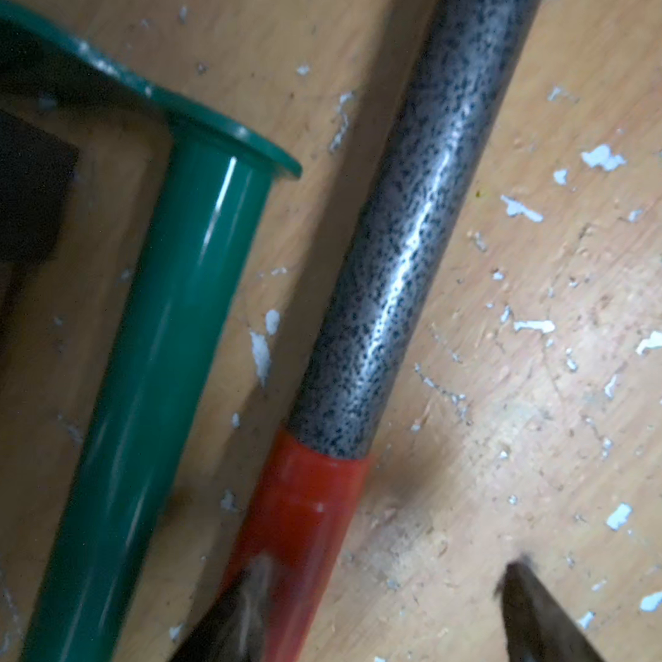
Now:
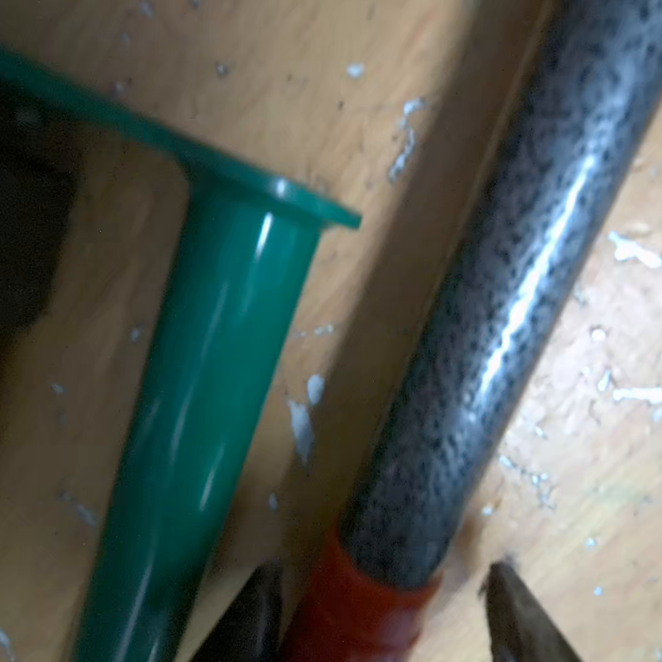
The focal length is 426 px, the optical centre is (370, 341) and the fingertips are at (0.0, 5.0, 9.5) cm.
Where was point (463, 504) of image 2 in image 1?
[383, 396]
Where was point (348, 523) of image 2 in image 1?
[291, 409]
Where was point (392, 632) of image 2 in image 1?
[326, 493]
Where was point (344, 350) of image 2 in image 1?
[296, 289]
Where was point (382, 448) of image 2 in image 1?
[317, 343]
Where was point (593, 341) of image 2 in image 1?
[494, 281]
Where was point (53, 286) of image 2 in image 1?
[61, 234]
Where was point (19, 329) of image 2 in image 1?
[31, 267]
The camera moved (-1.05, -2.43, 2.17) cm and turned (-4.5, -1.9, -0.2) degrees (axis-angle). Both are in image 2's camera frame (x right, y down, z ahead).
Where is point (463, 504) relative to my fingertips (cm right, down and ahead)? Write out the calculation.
Same point in image 1: (383, 396)
Lens distortion: small
Without the rotation = (383, 396) rotated by (4.5, 1.9, 0.2) degrees = (397, 362)
Disparity in y = 362 - 504 = -142 px
Pixels from centre = 362 - 341 = 21 px
Depth = (focal length * move down - pixels from centre * move ahead) / disparity = (426 * (-2.43) - 21 * 2.17) / (-142) = (-1035.18 - 45.57) / (-142) = -1080.75 / (-142) = 7.6 cm
Right of the camera = (x - centre x) * depth / focal length = (463 - 370) * 7.6 / 426 = 1.7 cm
Down from the camera = (y - centre y) * depth / focal length = (504 - 341) * 7.6 / 426 = 2.9 cm
Offset = (right, down, depth) - fingertips = (1.7, 2.9, 7.6) - (0.0, 5.0, 9.5) = (1.7, -2.1, -1.9) cm
Between the fingers? no
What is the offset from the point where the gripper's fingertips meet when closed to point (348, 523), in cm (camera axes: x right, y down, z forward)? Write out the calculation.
Same point in image 1: (291, 409)
Lens distortion: small
Without the rotation = (291, 409) rotated by (4.5, 1.9, 0.2) degrees = (306, 375)
Disparity in y = 375 - 523 = -148 px
Pixels from centre = 375 - 341 = 34 px
Depth = (focal length * move down - pixels from centre * move ahead) / disparity = (426 * (-2.43) - 34 * 2.17) / (-148) = (-1035.18 - 73.78) / (-148) = -1108.96 / (-148) = 7.5 cm
Right of the camera: about -0.4 cm
Down from the camera: about 3.0 cm
Offset = (right, down, depth) - fingertips = (-0.4, 3.0, 7.5) - (0.0, 5.0, 9.5) = (-0.4, -2.0, -2.0) cm
Between the fingers? no
